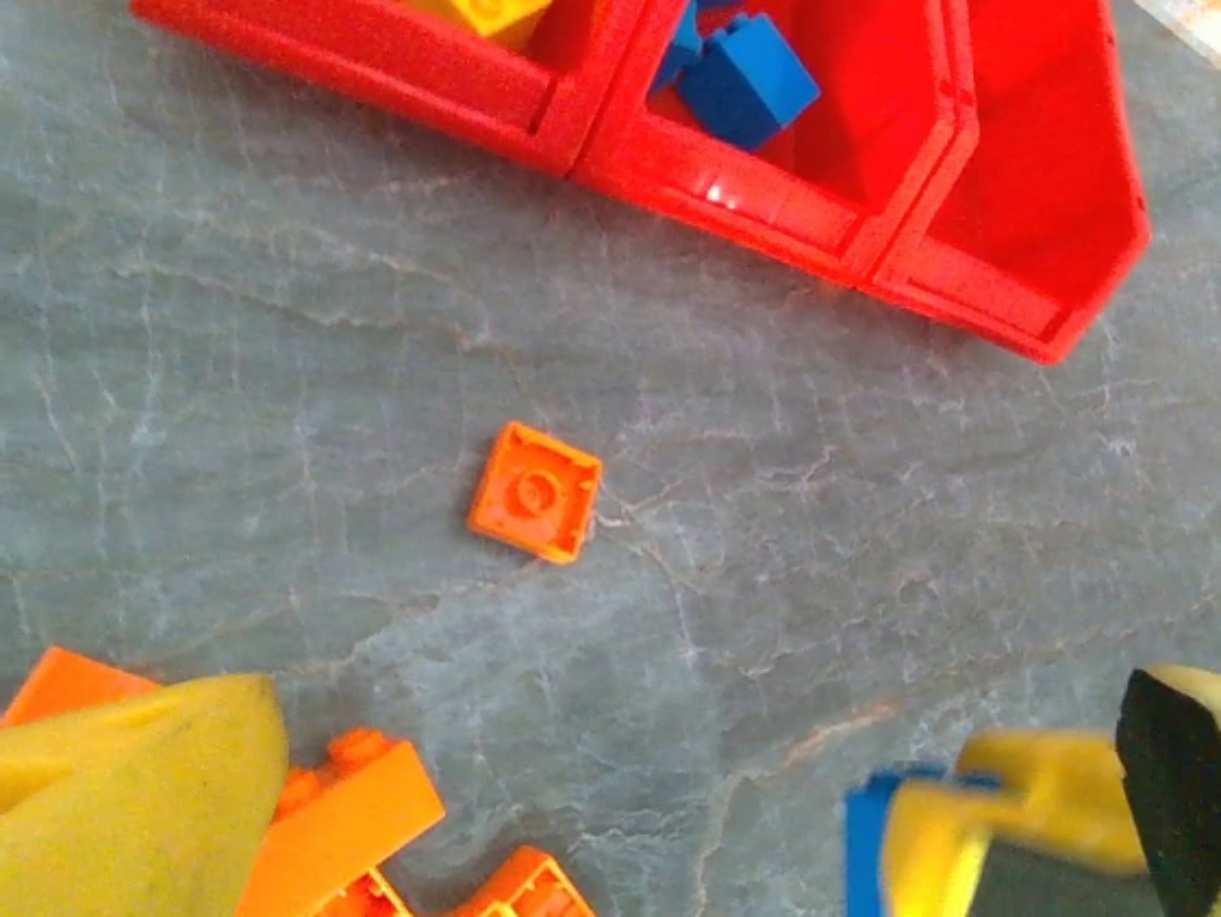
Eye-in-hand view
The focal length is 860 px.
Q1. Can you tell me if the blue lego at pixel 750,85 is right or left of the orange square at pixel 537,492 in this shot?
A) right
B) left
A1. A

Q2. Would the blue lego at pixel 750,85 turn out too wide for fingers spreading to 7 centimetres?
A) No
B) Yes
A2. A

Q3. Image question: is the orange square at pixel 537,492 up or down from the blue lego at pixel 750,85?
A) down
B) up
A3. A

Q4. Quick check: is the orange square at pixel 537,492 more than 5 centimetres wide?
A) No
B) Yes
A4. A

